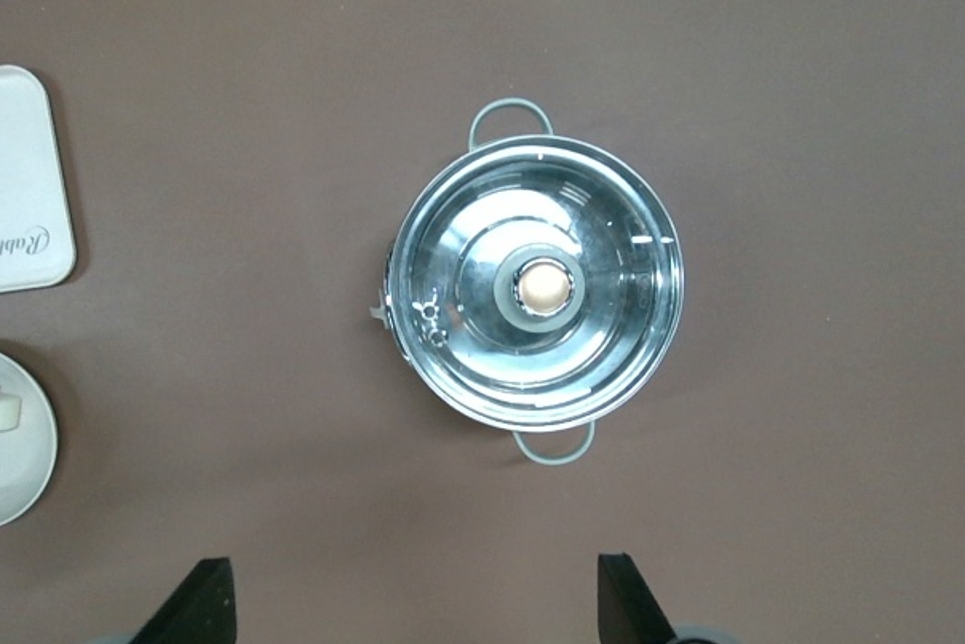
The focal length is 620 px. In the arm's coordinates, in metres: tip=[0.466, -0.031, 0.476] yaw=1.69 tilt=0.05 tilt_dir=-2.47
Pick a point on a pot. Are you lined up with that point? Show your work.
Pot: at (529, 299)
Spot straight below the gripper: (452, 381)
Gap right in the picture: about 0.060 m
Gap up in the picture: about 0.069 m
Picture right, in the arm's axes = (cos(yaw), sin(yaw)) = (cos(1.69), sin(1.69)) = (-0.119, 0.993)
Picture up, in the arm's axes = (-sin(yaw), cos(yaw)) = (-0.993, -0.119)
Move = gap right * picture right + gap up * picture up = 0.060 * (-0.119, 0.993) + 0.069 * (-0.993, -0.119) = (-0.076, 0.051) m
New position = tip + move = (0.466, -0.031) + (-0.076, 0.051) = (0.390, 0.020) m
Length of the move = sqrt((-0.076)^2 + 0.051^2) = 0.092 m
Lined up (within 0.02 m)? 0.092 >= 0.02, so no
